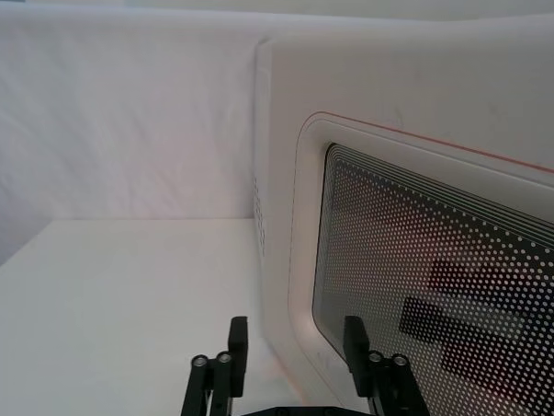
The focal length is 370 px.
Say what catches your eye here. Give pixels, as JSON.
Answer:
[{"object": "dotted dark window", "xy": [438, 289]}]

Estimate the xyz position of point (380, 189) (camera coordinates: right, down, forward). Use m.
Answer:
(0.051, -0.009, 0.179)

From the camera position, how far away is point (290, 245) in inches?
10.15

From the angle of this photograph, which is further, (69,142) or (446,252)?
(69,142)

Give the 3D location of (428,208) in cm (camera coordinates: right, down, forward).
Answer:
(6.4, 0.0, 15.4)

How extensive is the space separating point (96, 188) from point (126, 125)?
10.7 cm

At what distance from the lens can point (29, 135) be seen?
0.49 meters

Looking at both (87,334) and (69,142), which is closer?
(87,334)

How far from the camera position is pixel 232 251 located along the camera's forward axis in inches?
18.85

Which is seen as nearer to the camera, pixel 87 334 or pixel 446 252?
pixel 446 252

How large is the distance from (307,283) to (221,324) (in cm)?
12.5

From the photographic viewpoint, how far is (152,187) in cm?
54.5

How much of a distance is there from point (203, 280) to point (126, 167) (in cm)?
22.4

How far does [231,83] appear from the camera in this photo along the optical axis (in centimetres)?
49.8

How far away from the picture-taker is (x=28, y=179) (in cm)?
51.9

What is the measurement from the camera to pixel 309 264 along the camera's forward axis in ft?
0.85

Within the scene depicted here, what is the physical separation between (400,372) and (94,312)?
313 millimetres

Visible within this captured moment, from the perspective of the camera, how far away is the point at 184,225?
546 millimetres
